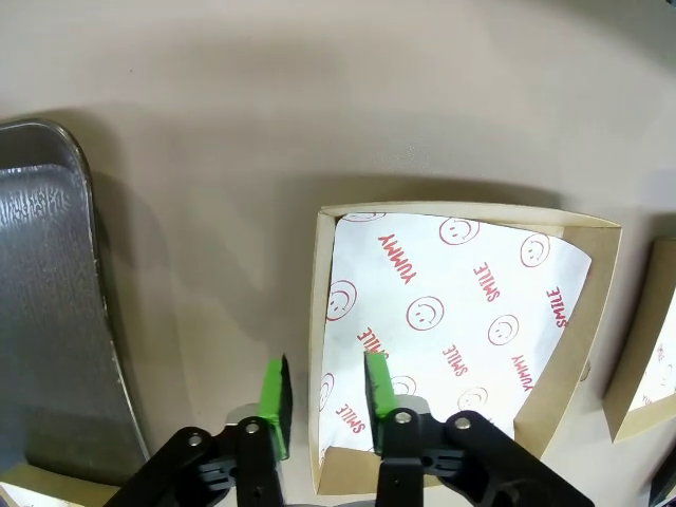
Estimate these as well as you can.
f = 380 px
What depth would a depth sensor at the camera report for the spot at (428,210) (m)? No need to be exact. Somewhere near 0.14 meters.
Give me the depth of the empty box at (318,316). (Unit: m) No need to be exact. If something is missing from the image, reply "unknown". Estimated at 0.15 meters.
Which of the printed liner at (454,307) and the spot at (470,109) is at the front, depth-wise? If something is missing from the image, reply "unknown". The spot at (470,109) is nearer.
